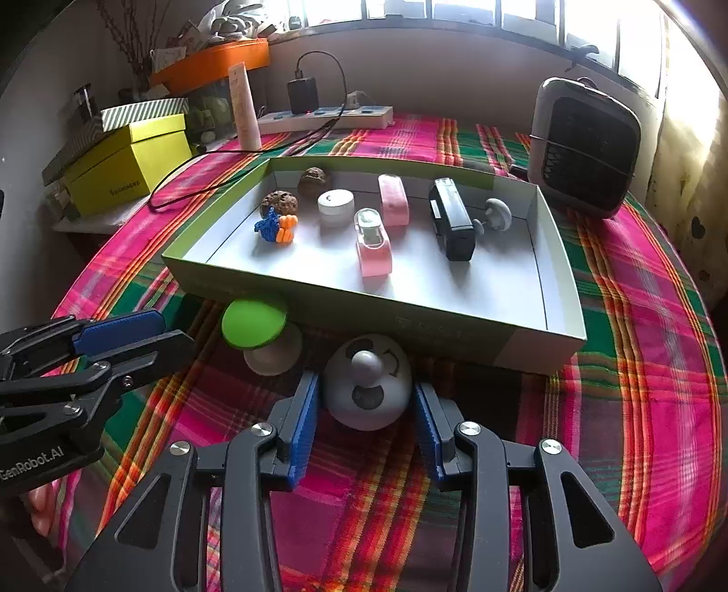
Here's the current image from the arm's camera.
The distance of the surface at column 313, row 334 from the surface at column 538, row 355 is about 11.4 centimetres.
The distance of the surface at column 435, row 297 from the surface at column 216, row 232 is about 16.8 centimetres.
The distance of the surface at column 155, row 428 from the surface at column 155, row 292 is about 11.6 centimetres.
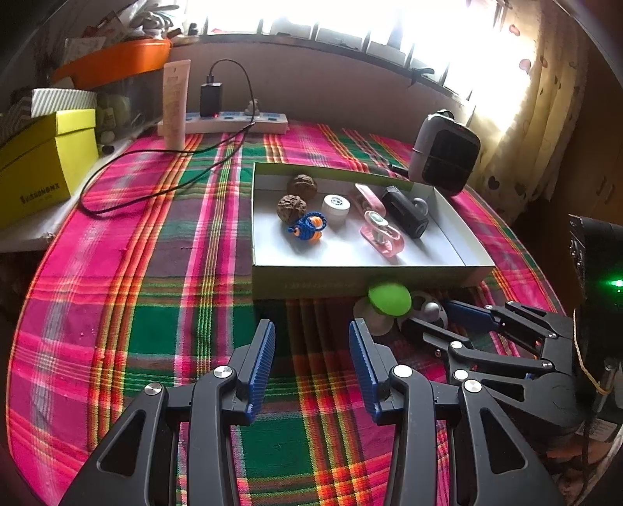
The distance of the surface at column 349, row 364 from the surface at column 134, row 271 is about 18.0 centimetres.
The distance of the surface at column 151, row 262 from the surface at column 501, row 280 is about 39.9 centimetres.
The distance of the surface at column 131, row 298 from the surface at column 178, row 138 is about 26.7 centimetres.
